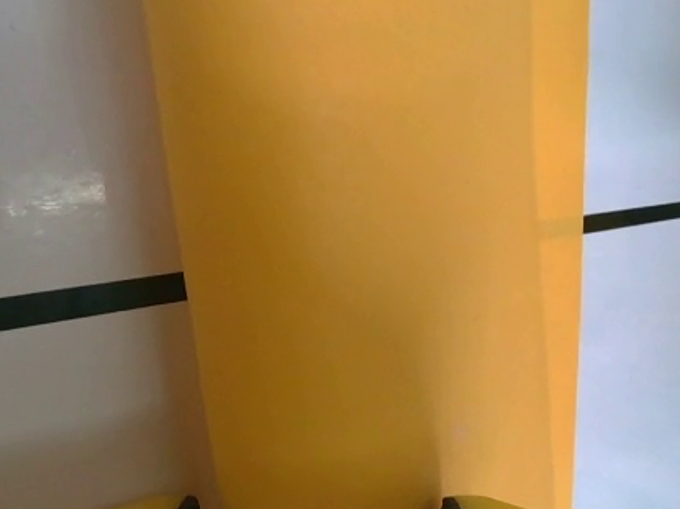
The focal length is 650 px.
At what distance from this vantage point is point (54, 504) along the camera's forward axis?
8.0cm

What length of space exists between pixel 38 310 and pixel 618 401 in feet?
0.437

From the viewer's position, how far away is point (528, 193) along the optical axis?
0.399ft

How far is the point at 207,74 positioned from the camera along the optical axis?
0.248ft

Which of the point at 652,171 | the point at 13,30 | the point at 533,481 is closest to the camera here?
the point at 13,30

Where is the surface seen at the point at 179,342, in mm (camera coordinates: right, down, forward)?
(-22, 12, 88)

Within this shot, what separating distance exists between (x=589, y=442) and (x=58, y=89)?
0.134 meters

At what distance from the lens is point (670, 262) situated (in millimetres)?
162

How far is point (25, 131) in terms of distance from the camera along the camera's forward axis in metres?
0.074

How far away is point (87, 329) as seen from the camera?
8.0 centimetres

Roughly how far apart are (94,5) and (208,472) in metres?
0.064

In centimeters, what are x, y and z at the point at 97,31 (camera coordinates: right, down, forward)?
(-2.9, -2.7, 7.7)

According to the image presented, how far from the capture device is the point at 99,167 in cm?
7.9

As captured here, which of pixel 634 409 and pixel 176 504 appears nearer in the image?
pixel 176 504

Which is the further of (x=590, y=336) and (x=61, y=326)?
(x=590, y=336)

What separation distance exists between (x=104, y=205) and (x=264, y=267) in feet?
0.071

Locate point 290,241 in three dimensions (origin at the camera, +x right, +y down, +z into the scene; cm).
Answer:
(-0.6, -0.2, 7.8)

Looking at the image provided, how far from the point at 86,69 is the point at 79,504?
0.055 meters

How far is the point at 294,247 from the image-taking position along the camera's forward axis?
7.8cm

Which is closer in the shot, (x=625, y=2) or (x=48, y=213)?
(x=48, y=213)

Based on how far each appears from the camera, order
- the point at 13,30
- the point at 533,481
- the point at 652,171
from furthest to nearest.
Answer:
the point at 652,171 → the point at 533,481 → the point at 13,30

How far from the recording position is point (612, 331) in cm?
15.0
